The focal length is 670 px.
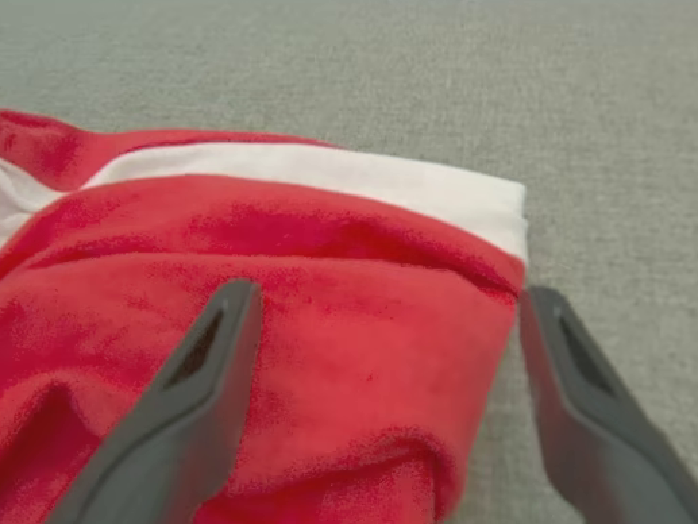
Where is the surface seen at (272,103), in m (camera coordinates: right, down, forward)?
(-0.025, -0.053, 0.223)

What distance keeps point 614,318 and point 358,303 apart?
0.062 meters

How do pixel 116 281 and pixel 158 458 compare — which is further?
pixel 116 281

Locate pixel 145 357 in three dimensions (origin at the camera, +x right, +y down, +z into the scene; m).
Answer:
(-0.034, 0.016, 0.114)

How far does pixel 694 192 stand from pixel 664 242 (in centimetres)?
2.2

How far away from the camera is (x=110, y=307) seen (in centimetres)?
11.8

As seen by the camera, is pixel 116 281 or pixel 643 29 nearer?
pixel 116 281

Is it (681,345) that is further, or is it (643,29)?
(643,29)

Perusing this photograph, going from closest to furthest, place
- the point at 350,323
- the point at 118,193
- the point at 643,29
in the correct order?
the point at 350,323
the point at 118,193
the point at 643,29

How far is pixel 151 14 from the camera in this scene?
0.298 metres

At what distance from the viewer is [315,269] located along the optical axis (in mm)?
122

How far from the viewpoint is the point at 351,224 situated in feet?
0.432

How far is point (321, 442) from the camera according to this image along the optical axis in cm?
10.2

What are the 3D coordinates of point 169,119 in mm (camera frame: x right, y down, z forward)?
(-58, -47, 221)

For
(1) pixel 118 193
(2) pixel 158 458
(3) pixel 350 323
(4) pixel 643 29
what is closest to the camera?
(2) pixel 158 458

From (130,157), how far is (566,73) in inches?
5.63

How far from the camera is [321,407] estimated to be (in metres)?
0.106

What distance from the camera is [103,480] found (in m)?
0.072

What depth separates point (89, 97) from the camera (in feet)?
0.789

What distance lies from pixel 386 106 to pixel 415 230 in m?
0.093

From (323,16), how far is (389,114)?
91mm

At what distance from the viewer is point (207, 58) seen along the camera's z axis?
254 millimetres
